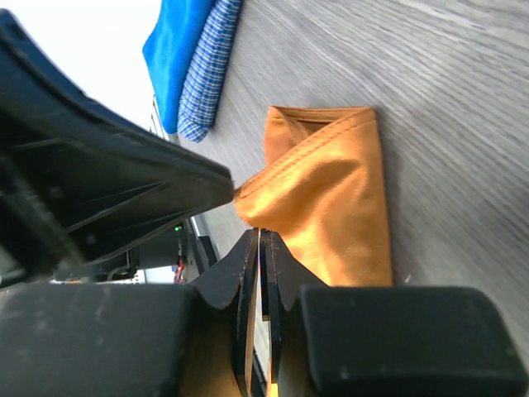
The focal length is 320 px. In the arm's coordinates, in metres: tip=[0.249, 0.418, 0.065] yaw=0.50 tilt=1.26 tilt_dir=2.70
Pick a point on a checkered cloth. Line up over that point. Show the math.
Checkered cloth: at (204, 78)
Spot straight below the gripper: (300, 234)
Gap right in the image ≈ -0.153 m
Gap up in the image ≈ 0.125 m
Image right, in the arm's axes = (cos(yaw), sin(yaw)) = (cos(0.50), sin(0.50)) = (0.878, 0.479)
Image up, in the arm's axes = (-sin(yaw), cos(yaw)) = (-0.479, 0.878)
Move = gap right × image right + gap up × image up = -0.153 × (0.878, 0.479) + 0.125 × (-0.479, 0.878) = (-0.194, 0.036) m
Goal = tip + move = (0.249, 0.418) + (-0.194, 0.036) = (0.055, 0.454) m
Length of the move = √((-0.194)² + 0.036²) = 0.197 m
Lined up already (within 0.02 m)? 0.197 ≥ 0.02, so no
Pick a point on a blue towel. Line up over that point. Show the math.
Blue towel: at (169, 47)
Spot straight below the gripper: (300, 234)
Gap right in the image ≈ -0.197 m
Gap up in the image ≈ 0.168 m
Image right, in the arm's axes = (cos(yaw), sin(yaw)) = (cos(0.50), sin(0.50)) = (0.878, 0.479)
Image up, in the arm's axes = (-sin(yaw), cos(yaw)) = (-0.479, 0.878)
Move = gap right × image right + gap up × image up = -0.197 × (0.878, 0.479) + 0.168 × (-0.479, 0.878) = (-0.253, 0.053) m
Goal = tip + move = (0.249, 0.418) + (-0.253, 0.053) = (-0.004, 0.471) m
Length of the move = √((-0.253)² + 0.053²) = 0.258 m
Lined up already (within 0.02 m)? 0.258 ≥ 0.02, so no
